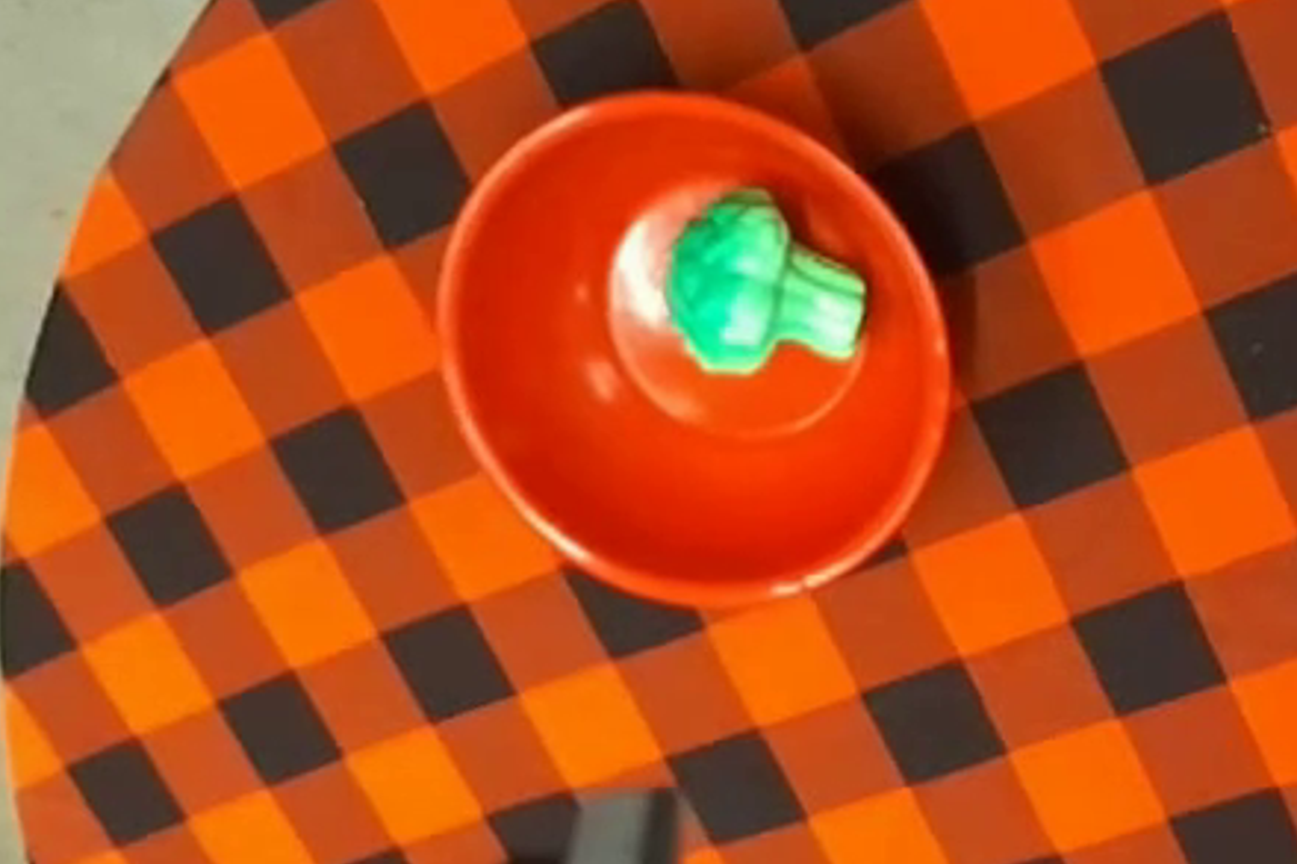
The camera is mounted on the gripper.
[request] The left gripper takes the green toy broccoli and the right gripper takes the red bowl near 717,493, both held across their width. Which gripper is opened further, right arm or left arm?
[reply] right arm
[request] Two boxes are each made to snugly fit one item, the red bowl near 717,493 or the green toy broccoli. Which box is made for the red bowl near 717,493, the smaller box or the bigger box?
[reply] the bigger box
